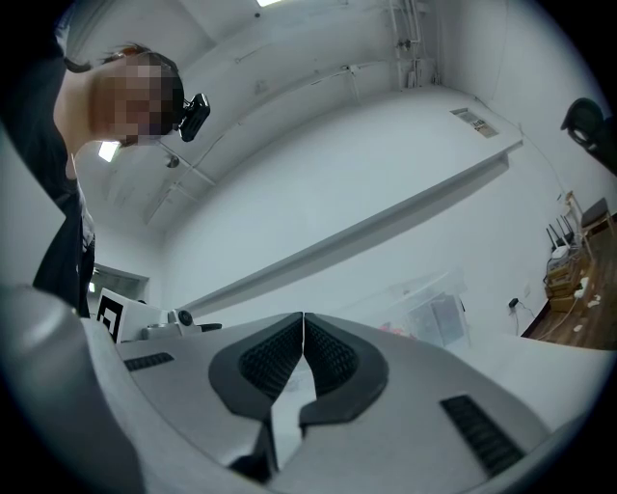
Would you say the spot at pixel (264, 179) sits under 10 feet away from the camera? Yes or no? Yes.
Tell me if the spot at pixel (381, 199) is nearer to the camera than 6 feet. Yes or no? Yes.
The spot at pixel (314, 146) to the spot at pixel (252, 296), how far? 5.3 feet.
If I'm looking through this camera, how far away is the spot at pixel (259, 264)? 3.7 feet.
Quick one: depth of the spot at pixel (268, 164)? 5.1 feet.
